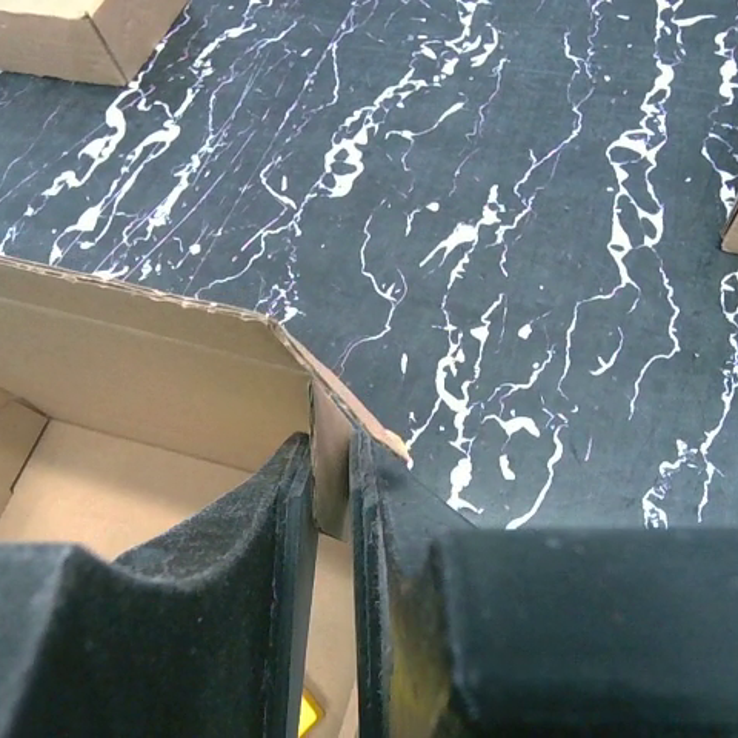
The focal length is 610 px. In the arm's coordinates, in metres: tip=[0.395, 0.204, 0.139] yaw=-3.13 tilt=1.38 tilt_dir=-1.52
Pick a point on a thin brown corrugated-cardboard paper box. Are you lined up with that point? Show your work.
Thin brown corrugated-cardboard paper box: at (99, 42)
Spot straight below the gripper: (332, 442)
Gap right in the picture ≈ -0.176 m
Gap up in the picture ≈ 0.321 m
Picture right, in the arm's axes = (cos(yaw), sin(yaw)) = (cos(-3.13), sin(-3.13)) = (-1.000, -0.012)
Picture up, in the arm's axes = (-sin(yaw), cos(yaw)) = (0.012, -1.000)
Move = gap right × picture right + gap up × picture up = -0.176 × (-1.000, -0.012) + 0.321 × (0.012, -1.000) = (0.180, -0.319) m
New position = tip + move = (0.395, 0.204) + (0.180, -0.319) = (0.575, -0.115) m
Distance to move = √(0.180² + (-0.319)²) = 0.366 m
Lined up (within 0.02 m)? 0.366 ≥ 0.02, so no
